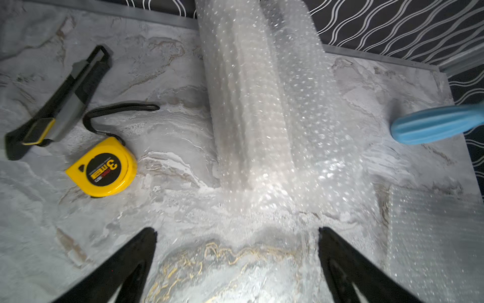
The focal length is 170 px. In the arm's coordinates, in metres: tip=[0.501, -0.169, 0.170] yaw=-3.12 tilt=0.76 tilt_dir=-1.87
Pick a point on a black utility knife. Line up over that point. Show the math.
Black utility knife: pixel (60, 105)
Where the gripper would land: (207, 210)
Error right in the picture ≈ -0.178 m
Error up in the picture ≈ 0.116 m
Picture right, in the arm's axes = (cos(yaw), sin(yaw)) = (cos(-3.12), sin(-3.12)) = (-1.000, -0.022)
Picture up, in the arm's axes = (-sin(yaw), cos(yaw)) = (0.022, -1.000)
Move = error right × picture right + error up × picture up = -0.178 × (-1.000, -0.022) + 0.116 × (0.022, -1.000) = (0.181, -0.112) m
New position = tip + move = (0.501, -0.169) + (0.181, -0.112) = (0.682, -0.281) m
Length of the move = √(0.181² + (-0.112)²) = 0.213 m
Lined up to begin with (within 0.02 m)? 0.213 ≥ 0.02, so no
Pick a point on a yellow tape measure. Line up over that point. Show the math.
Yellow tape measure: pixel (103, 168)
Where the gripper would land: (207, 210)
Error right in the picture ≈ -0.121 m
Error up in the picture ≈ 0.049 m
Picture right, in the arm's axes = (cos(yaw), sin(yaw)) = (cos(-3.12), sin(-3.12)) = (-1.000, -0.022)
Picture up, in the arm's axes = (-sin(yaw), cos(yaw)) = (0.022, -1.000)
Move = error right × picture right + error up × picture up = -0.121 × (-1.000, -0.022) + 0.049 × (0.022, -1.000) = (0.122, -0.046) m
New position = tip + move = (0.501, -0.169) + (0.122, -0.046) = (0.623, -0.215) m
Length of the move = √(0.122² + (-0.046)²) = 0.130 m
Lined up to begin with (within 0.02 m)? 0.130 ≥ 0.02, so no
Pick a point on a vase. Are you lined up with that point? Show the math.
Vase: pixel (435, 125)
Where the gripper would land: (207, 210)
Error right in the picture ≈ 0.395 m
Error up in the picture ≈ 0.131 m
Picture right, in the arm's axes = (cos(yaw), sin(yaw)) = (cos(-3.12), sin(-3.12)) = (-1.000, -0.022)
Picture up, in the arm's axes = (-sin(yaw), cos(yaw)) = (0.022, -1.000)
Move = error right × picture right + error up × picture up = 0.395 × (-1.000, -0.022) + 0.131 × (0.022, -1.000) = (-0.392, -0.140) m
New position = tip + move = (0.501, -0.169) + (-0.392, -0.140) = (0.109, -0.309) m
Length of the move = √((-0.392)² + (-0.140)²) = 0.416 m
Lined up (within 0.02 m)? 0.416 ≥ 0.02, so no
